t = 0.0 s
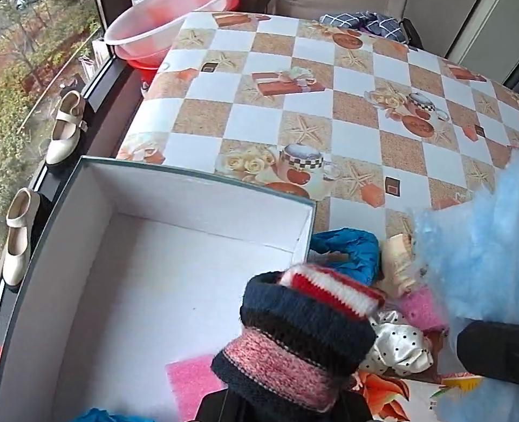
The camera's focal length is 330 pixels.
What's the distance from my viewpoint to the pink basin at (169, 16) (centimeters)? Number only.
98.5
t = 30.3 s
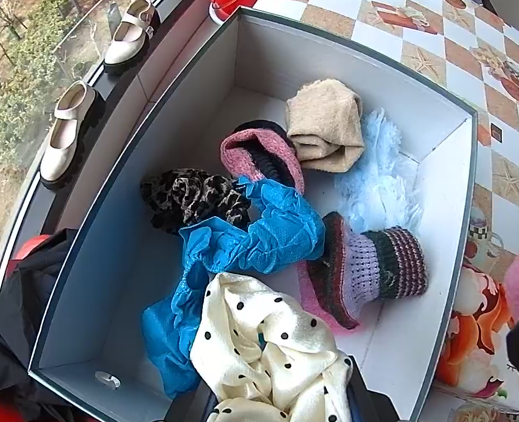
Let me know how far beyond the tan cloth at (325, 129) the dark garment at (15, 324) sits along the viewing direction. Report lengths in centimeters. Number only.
13.0
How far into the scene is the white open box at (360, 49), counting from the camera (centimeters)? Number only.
22.3
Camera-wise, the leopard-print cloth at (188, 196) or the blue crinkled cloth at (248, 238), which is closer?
blue crinkled cloth
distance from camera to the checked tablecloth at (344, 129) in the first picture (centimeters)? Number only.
41.7
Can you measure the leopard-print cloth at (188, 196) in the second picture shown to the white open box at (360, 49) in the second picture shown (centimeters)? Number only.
16.5
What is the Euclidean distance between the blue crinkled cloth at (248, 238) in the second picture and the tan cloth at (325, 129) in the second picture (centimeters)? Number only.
10.6
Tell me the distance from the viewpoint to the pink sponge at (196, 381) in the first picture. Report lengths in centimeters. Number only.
24.3
